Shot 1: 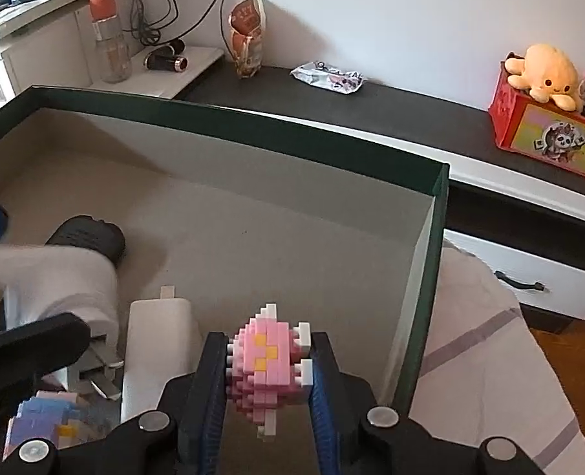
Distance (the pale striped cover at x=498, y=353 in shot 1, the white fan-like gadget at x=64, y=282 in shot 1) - 7 inches.
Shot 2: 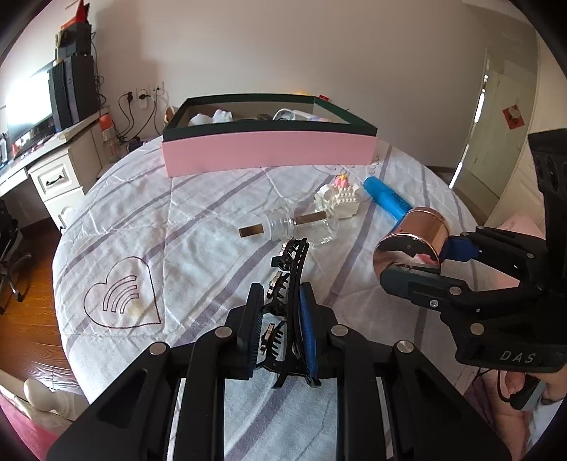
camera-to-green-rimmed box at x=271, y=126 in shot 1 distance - 8 inches.
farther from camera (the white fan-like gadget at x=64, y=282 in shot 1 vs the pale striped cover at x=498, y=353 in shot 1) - The pale striped cover.
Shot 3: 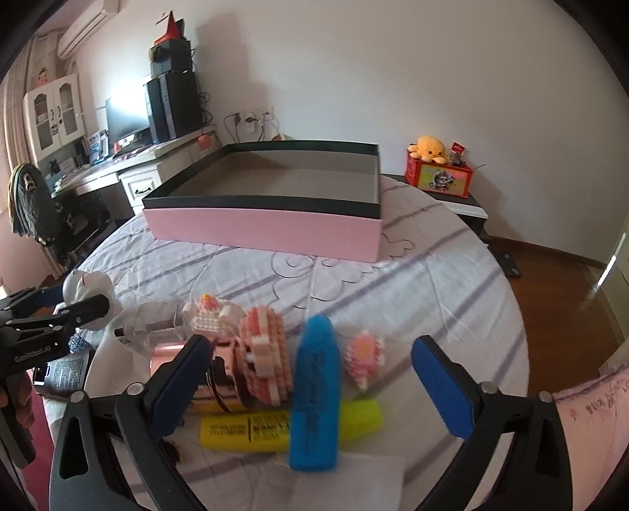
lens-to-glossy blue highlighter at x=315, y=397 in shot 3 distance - 4 inches.
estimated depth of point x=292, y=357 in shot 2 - 4 inches.
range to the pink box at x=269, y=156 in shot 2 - 10 inches.
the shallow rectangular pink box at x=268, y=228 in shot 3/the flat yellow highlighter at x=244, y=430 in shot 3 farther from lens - The shallow rectangular pink box.
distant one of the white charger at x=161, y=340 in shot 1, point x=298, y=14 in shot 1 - Point x=298, y=14 in shot 1.
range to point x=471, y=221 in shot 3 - 37 inches.
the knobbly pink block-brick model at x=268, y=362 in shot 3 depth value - 4 inches.
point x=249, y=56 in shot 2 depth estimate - 38 inches.
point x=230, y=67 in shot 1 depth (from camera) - 43 inches.
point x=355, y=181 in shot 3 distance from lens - 14 inches.
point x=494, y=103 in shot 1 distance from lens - 38 inches.
